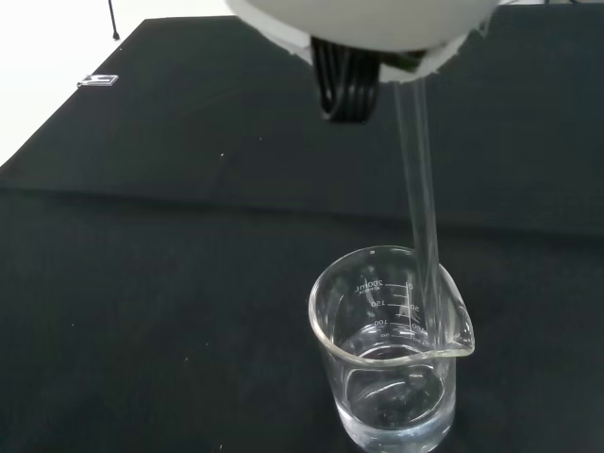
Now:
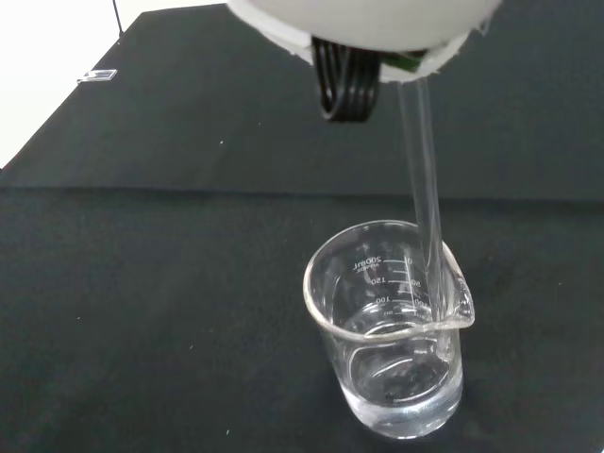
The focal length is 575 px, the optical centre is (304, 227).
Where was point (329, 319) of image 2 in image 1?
[330, 338]
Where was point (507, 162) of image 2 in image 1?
[502, 190]
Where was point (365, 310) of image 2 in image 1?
[364, 331]
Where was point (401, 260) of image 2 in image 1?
[402, 285]
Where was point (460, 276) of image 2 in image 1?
[461, 303]
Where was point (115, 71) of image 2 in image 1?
[116, 76]
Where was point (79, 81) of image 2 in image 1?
[79, 85]
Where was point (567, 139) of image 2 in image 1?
[561, 170]
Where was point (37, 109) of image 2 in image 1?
[27, 106]
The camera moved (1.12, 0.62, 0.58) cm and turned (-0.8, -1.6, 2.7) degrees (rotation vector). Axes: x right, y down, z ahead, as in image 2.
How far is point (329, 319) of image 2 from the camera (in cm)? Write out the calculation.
Match in image 1: (330, 338)
Lens distortion: small
Corrected for the turn = (330, 338) rotated by (0.8, 1.6, -2.7) degrees = (351, 328)
Shift in x = 351 - 329 = 22 px
Pixels from centre = 351 - 304 = 47 px
Depth = (focal length × move right - pixels from centre × move ahead) / shift = (575 × 1.12 - 47 × 0.58) / 22 = (644 - 27.26) / 22 = 616.74 / 22 = 28.0 cm
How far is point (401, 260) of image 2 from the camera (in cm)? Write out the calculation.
Match in image 1: (402, 285)
Lens distortion: small
Corrected for the turn = (402, 285) rotated by (0.8, 1.6, -2.7) degrees = (421, 272)
Shift in x = 421 - 401 = 20 px
Pixels from centre = 421 - 304 = 117 px
Depth = (focal length × move right - pixels from centre × move ahead) / shift = (575 × 1.12 - 117 × 0.58) / 20 = (644 - 67.86) / 20 = 576.14 / 20 = 28.8 cm
